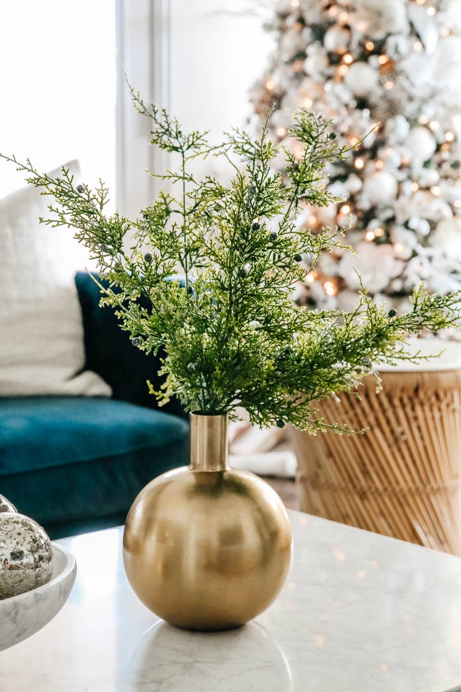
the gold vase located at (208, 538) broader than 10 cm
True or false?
True
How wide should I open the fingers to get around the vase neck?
4 cm
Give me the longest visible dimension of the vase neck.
6 cm
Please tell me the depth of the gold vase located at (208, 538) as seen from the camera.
126 cm
